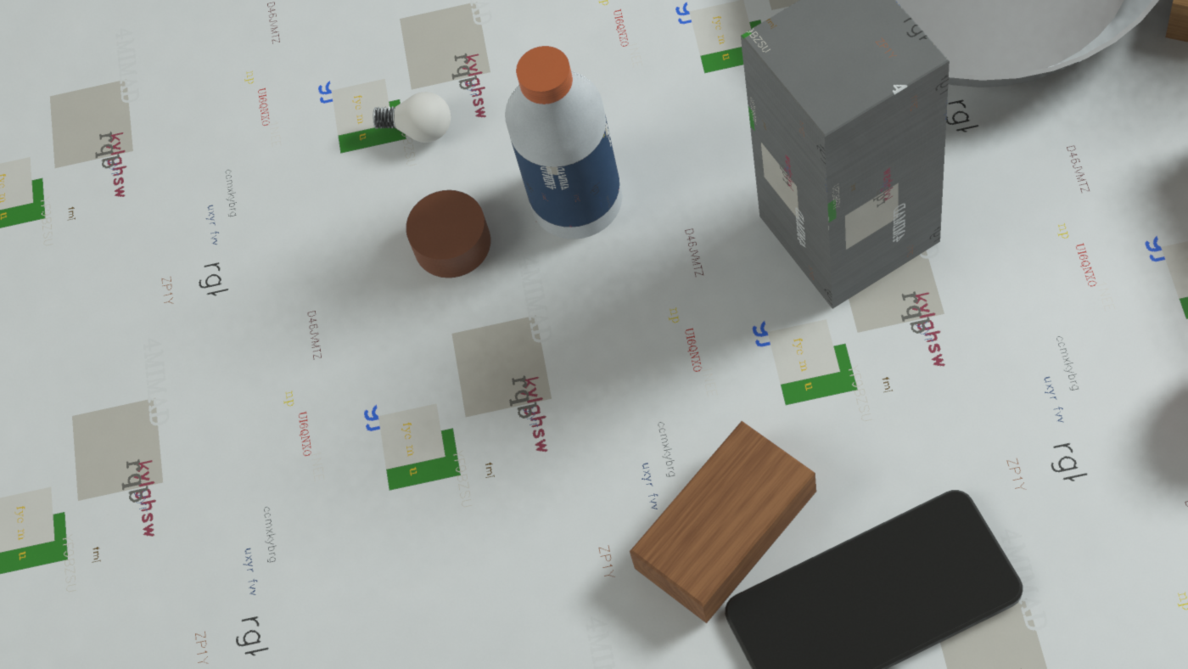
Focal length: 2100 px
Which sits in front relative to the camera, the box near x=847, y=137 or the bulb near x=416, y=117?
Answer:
box
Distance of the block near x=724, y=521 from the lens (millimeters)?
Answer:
1153
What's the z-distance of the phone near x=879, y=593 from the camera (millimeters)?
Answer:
1148
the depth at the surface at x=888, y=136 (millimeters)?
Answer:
1103
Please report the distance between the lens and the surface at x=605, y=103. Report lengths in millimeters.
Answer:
1319
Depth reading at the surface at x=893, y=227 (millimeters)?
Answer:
1194
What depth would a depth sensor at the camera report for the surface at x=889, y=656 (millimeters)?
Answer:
1131
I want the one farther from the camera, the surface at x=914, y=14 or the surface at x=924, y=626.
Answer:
surface at x=914, y=14
